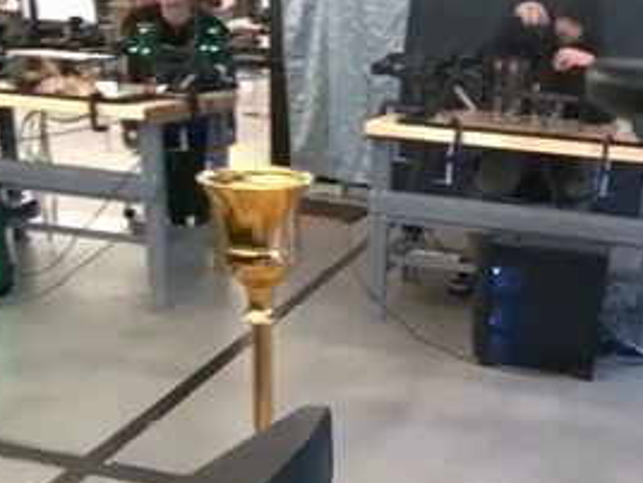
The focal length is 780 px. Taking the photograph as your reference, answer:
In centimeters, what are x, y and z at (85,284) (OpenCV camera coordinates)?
(-101.6, 20.0, 365.4)

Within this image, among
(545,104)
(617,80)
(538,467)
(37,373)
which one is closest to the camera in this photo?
(617,80)

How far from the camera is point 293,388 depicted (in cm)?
270.2

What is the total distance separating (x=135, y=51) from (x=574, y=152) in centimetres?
194.2

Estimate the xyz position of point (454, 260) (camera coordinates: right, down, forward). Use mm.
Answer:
(571, 81, 3279)

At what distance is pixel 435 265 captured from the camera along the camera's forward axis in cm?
336.2

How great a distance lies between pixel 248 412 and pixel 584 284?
48.41 inches

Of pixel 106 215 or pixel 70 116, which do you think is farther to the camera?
pixel 106 215

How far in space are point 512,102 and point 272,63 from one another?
2.568 meters

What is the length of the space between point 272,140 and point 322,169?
40.6cm

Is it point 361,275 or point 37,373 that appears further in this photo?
point 361,275

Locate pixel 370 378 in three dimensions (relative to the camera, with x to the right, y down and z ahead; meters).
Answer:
(0.180, 0.487, 2.761)

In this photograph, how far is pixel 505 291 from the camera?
2.778 metres

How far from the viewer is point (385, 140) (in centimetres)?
314.9

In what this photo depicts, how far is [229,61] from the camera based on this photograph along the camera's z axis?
12.491 feet

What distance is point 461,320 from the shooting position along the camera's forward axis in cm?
329.1

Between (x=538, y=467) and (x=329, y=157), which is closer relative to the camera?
(x=538, y=467)

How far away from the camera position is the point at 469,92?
3402mm

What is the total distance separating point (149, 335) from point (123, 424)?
2.264 ft

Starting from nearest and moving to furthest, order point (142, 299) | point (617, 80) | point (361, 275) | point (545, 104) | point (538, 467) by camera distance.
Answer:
point (617, 80) → point (538, 467) → point (545, 104) → point (142, 299) → point (361, 275)

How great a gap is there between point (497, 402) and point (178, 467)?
3.482 feet

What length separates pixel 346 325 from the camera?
127.11 inches

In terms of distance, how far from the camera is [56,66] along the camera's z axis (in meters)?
3.685
